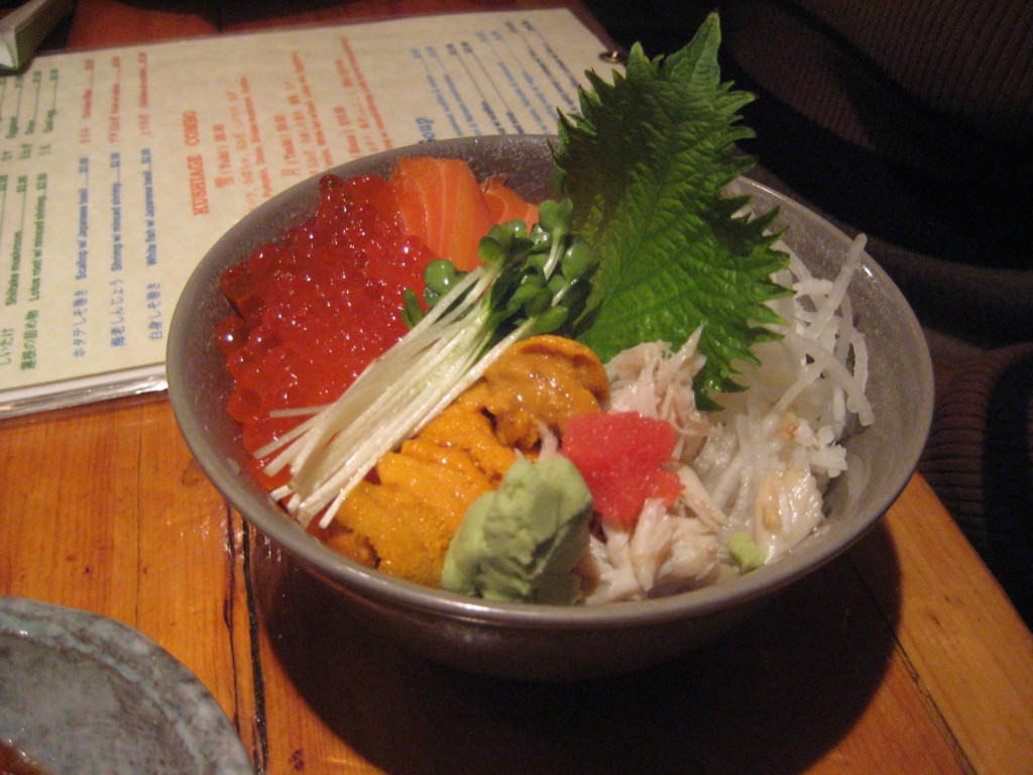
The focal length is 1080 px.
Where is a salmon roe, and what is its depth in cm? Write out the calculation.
Location: (317, 305)
Endpoints: (239, 421), (393, 194)
Size in the image = sqrt((393 - 239)^2 + (421 - 194)^2) = 274 px
True size: about 6.5 cm
Distance from the camera = focal length * true size / size in the image = 1080 * 6.5 / 274 = 25.6 cm
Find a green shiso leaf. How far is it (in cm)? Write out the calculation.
Location: (671, 212)
Endpoints: (637, 44), (704, 407)
Size in the image = sqrt((704 - 637)^2 + (407 - 44)^2) = 369 px
True size: about 8.9 cm
Distance from the camera = focal length * true size / size in the image = 1080 * 8.9 / 369 = 26.0 cm
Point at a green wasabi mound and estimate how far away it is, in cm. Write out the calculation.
Location: (524, 536)
Endpoints: (470, 594), (581, 475)
Size in the image = sqrt((581 - 470)^2 + (594 - 475)^2) = 163 px
True size: about 3.0 cm
Distance from the camera = focal length * true size / size in the image = 1080 * 3.0 / 163 = 19.9 cm
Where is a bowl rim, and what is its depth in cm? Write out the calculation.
Location: (523, 611)
Endpoints: (187, 440), (900, 491)
Size in the image = sqrt((900 - 187)^2 + (491 - 440)^2) = 715 px
True size: about 13.0 cm
Distance from the camera = focal length * true size / size in the image = 1080 * 13.0 / 715 = 19.6 cm
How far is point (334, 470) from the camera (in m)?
0.24
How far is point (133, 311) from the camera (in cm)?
33.7
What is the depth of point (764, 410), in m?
0.27
